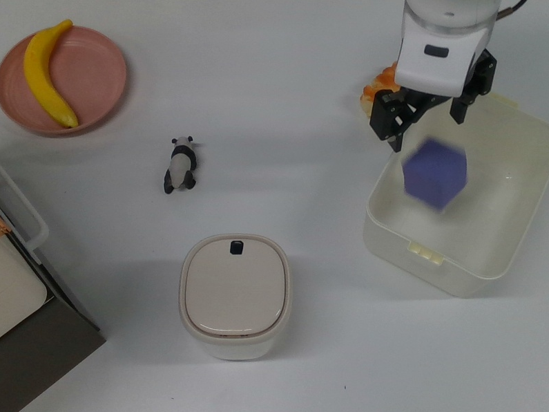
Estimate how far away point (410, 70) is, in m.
0.563
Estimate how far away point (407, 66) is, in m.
0.564
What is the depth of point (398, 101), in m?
0.673
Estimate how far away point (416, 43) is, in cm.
56.8
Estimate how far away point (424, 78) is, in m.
0.560
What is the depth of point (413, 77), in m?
0.563
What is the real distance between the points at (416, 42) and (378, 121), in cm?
15.3
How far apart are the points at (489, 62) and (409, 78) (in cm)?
16.4
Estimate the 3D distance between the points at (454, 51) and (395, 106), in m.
0.117
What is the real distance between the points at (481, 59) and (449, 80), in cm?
15.5
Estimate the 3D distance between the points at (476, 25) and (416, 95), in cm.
12.3
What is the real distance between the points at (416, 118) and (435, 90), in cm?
13.0
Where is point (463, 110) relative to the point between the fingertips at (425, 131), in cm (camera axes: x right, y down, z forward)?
4.1, -2.3, -2.1
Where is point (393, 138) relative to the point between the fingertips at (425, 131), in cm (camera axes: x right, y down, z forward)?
-4.6, 1.2, -3.7
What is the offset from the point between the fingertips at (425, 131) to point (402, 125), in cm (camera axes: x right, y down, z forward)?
-3.9, -0.1, -6.0
